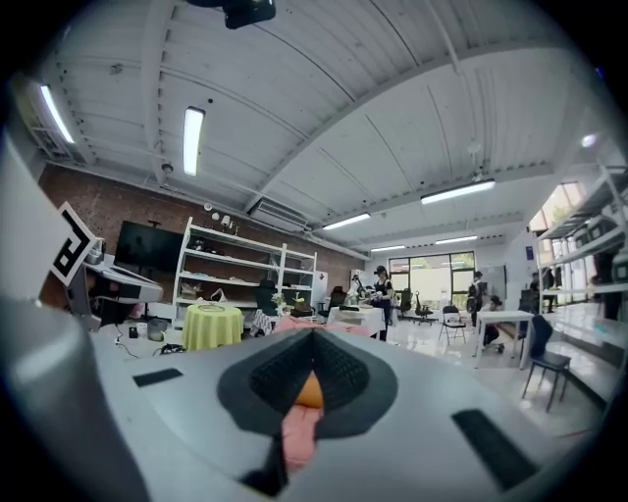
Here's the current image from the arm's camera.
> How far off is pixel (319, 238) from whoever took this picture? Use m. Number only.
4.39
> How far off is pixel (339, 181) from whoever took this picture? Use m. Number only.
2.42
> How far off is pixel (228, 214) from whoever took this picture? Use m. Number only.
3.07
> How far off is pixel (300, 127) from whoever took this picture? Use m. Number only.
1.45
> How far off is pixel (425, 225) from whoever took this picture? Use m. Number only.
3.56
